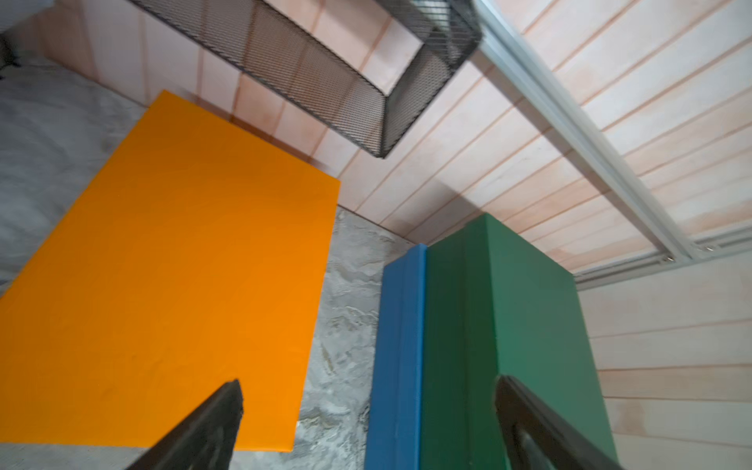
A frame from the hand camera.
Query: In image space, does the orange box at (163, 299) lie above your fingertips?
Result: yes
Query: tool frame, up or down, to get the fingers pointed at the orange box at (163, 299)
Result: down
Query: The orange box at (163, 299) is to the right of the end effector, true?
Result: no
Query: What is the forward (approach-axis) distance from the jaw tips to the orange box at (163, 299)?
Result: around 0.134 m
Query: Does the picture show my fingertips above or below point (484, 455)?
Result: above
